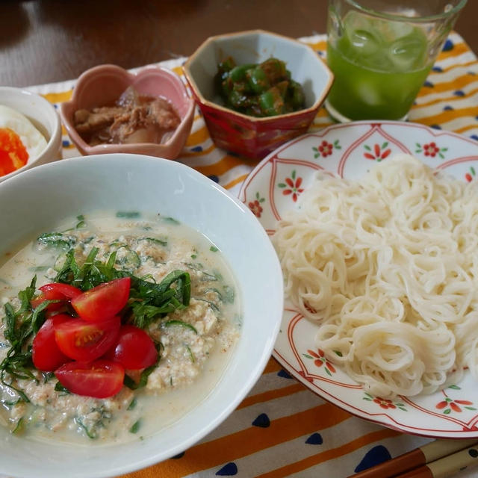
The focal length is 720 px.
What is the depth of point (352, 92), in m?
0.550
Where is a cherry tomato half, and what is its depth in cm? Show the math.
Pixel: (92, 378)
Opposite edges: (55, 376), (122, 379)
Apparent span = sqrt((122 - 55)^2 + (379 - 376)^2) = 67 px
True span ≈ 3.3 cm
Distance from the camera = focal length * true span / apparent span = 720 * 3.3 / 67 = 35.5 cm
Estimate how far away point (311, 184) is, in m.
0.510
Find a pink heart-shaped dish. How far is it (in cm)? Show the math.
Pixel: (112, 89)
Opposite edges: (61, 104), (193, 113)
Apparent span = sqrt((193 - 61)^2 + (113 - 104)^2) = 132 px
True span ≈ 9.4 cm
Distance from the camera = focal length * true span / apparent span = 720 * 9.4 / 132 = 51.3 cm
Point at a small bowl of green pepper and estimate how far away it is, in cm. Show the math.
Pixel: (257, 89)
Opposite edges: (190, 87), (327, 92)
Apparent span = sqrt((327 - 190)^2 + (92 - 87)^2) = 137 px
True span ≈ 10.0 cm
Distance from the camera = focal length * true span / apparent span = 720 * 10.0 / 137 = 52.6 cm
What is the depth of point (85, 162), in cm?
40.3
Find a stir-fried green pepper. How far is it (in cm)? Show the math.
Pixel: (258, 88)
Opposite edges: (214, 78), (305, 98)
Apparent span = sqrt((305 - 214)^2 + (98 - 78)^2) = 93 px
True span ≈ 6.7 cm
Distance from the camera = focal length * true span / apparent span = 720 * 6.7 / 93 = 51.9 cm
